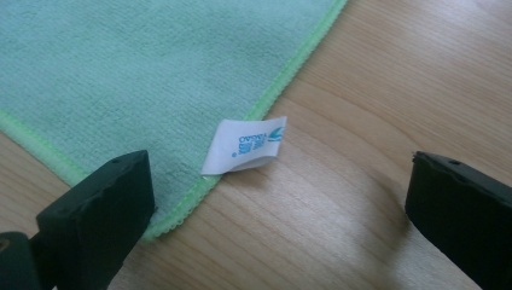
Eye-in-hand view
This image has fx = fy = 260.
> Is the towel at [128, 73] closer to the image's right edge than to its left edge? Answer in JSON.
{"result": "no"}
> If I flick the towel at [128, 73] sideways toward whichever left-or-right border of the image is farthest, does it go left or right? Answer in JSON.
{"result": "right"}
